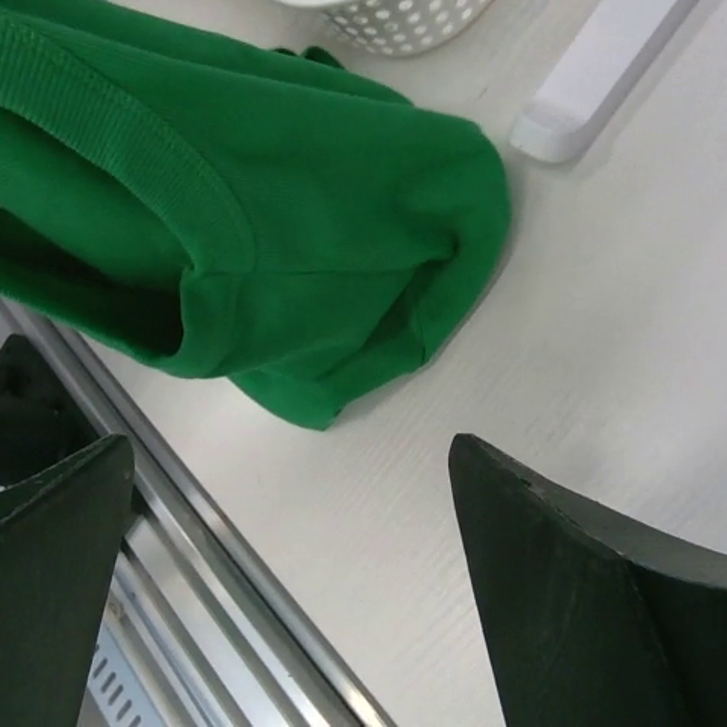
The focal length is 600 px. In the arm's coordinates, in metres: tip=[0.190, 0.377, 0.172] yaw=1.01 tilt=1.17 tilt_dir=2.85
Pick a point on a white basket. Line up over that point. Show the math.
White basket: pixel (377, 26)
Where the gripper would land: (466, 474)
Gap right in the picture ≈ -0.016 m
Gap up in the picture ≈ 0.215 m
Picture right, in the arm's axes = (cos(yaw), sin(yaw)) = (cos(1.01), sin(1.01)) = (0.532, 0.847)
Picture up, in the arm's axes = (-sin(yaw), cos(yaw)) = (-0.847, 0.532)
Move = gap right × picture right + gap up × picture up = -0.016 × (0.532, 0.847) + 0.215 × (-0.847, 0.532) = (-0.191, 0.101) m
New position = tip + move = (0.190, 0.377) + (-0.191, 0.101) = (-0.001, 0.478) m
Length of the move = √((-0.191)² + 0.101²) = 0.216 m
Already lined up (within 0.02 m)? 0.216 ≥ 0.02, so no
